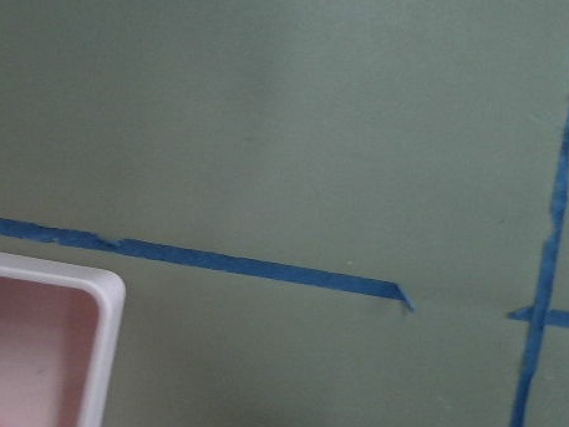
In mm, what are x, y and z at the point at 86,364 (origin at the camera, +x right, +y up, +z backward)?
(-117, -89, -334)

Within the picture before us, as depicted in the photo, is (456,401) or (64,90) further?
(456,401)

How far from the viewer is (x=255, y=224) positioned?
1.132 feet

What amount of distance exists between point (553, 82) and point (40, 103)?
31.0 cm

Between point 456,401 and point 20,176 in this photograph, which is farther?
point 456,401

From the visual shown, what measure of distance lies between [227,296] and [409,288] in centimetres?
11.0

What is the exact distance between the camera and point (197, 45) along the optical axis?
340mm

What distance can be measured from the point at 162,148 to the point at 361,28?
14.0 cm

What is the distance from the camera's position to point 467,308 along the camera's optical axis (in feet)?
1.180

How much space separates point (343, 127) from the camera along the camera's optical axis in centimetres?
35.0

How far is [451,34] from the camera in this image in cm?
35.6

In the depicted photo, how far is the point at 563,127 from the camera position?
0.365m

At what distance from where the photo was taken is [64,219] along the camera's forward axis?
0.333m

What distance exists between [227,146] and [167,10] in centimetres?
8.8

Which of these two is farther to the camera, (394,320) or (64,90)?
(394,320)

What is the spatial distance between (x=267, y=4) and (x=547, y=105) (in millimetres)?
182

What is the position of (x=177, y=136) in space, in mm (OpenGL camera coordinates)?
(-64, 46, -339)

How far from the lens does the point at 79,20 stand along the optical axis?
1.088 feet

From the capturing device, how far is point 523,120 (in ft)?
1.187

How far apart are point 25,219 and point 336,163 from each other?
0.188 metres

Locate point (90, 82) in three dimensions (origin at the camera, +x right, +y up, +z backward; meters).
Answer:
(-0.115, 0.077, -0.333)
